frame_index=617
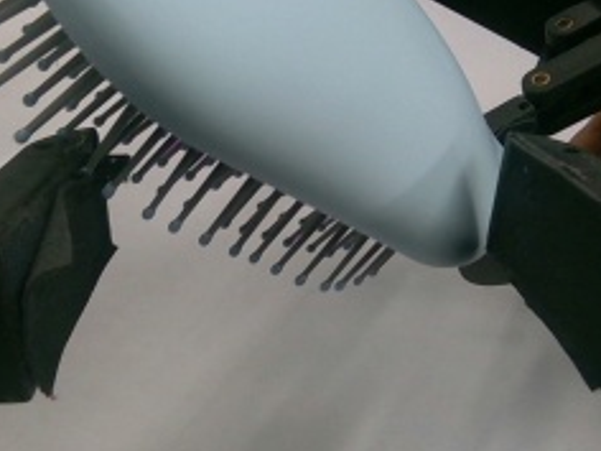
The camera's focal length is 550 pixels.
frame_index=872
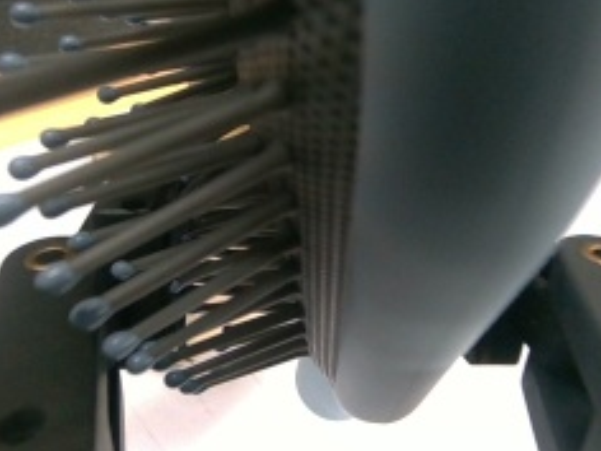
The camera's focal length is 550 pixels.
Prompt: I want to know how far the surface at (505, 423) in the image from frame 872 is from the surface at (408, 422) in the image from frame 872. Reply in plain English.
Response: Roughly 6.1 cm.

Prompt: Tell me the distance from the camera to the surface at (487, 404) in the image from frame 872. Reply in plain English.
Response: Roughly 33.4 cm from the viewpoint.

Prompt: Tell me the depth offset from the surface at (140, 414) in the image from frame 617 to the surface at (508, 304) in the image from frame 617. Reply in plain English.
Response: The surface at (508, 304) in the image from frame 617 is 8.3 cm farther back.

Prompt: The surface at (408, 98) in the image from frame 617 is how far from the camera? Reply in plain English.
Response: Depth: 9.3 cm.

